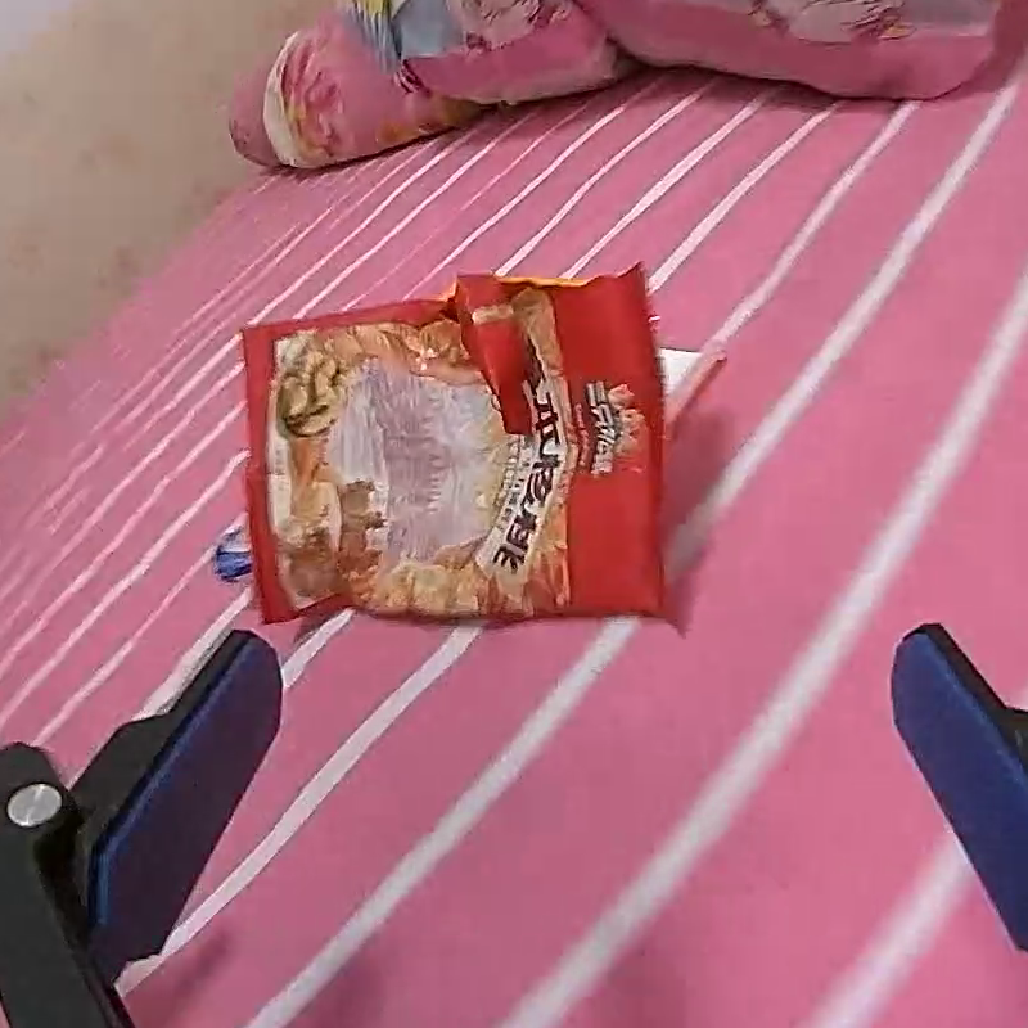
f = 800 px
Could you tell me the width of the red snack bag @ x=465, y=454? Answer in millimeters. 128 mm
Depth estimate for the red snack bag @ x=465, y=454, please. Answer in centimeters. 31.2 cm
